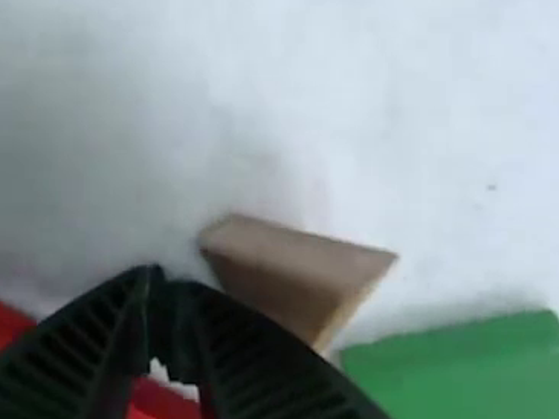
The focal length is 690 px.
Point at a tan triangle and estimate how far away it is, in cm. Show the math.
Location: (303, 279)
Endpoints: (224, 218), (358, 304)
Apparent size = √((358 - 224)² + (304 - 218)²) = 159 px
Real size ≈ 2.9 cm
Depth = focal length × real size / apparent size = 690 × 2.9 / 159 = 12.6 cm
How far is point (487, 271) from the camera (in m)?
0.129
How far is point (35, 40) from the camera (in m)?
0.114
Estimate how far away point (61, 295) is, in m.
0.141
